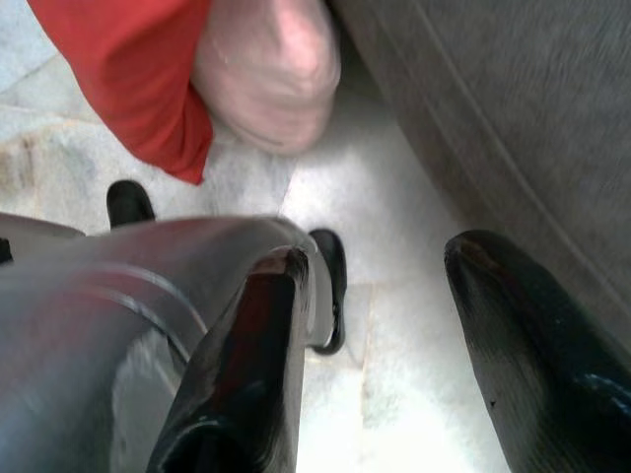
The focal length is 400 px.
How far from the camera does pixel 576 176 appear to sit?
188 mm

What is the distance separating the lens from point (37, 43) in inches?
25.06

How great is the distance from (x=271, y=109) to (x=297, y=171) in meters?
0.234

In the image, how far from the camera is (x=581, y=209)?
193 mm

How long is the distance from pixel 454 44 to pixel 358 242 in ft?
1.359

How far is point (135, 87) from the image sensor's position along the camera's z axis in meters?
0.314

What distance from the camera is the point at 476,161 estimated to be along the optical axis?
231 mm

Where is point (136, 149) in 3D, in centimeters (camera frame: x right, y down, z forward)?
(-20.6, -9.4, 46.4)

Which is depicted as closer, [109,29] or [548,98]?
[548,98]

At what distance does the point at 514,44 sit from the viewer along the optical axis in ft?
0.601

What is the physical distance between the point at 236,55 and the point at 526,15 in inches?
8.28

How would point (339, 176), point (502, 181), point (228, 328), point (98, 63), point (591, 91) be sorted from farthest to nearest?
point (339, 176), point (98, 63), point (502, 181), point (591, 91), point (228, 328)

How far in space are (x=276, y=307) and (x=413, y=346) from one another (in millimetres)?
578

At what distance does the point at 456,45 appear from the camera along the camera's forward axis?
202 millimetres

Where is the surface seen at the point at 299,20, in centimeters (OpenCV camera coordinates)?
(-1.0, -15.0, 28.3)

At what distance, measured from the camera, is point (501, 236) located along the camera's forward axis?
0.086 meters

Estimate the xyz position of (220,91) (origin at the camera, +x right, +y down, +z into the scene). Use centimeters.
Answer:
(-8.7, -13.1, 37.5)

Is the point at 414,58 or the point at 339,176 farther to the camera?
the point at 339,176

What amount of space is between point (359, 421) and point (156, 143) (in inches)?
19.49

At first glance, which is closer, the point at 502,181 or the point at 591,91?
the point at 591,91

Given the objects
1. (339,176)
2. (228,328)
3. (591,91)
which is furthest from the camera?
(339,176)

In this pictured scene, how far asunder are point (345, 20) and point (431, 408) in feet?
1.805

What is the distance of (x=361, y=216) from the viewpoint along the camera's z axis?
599mm
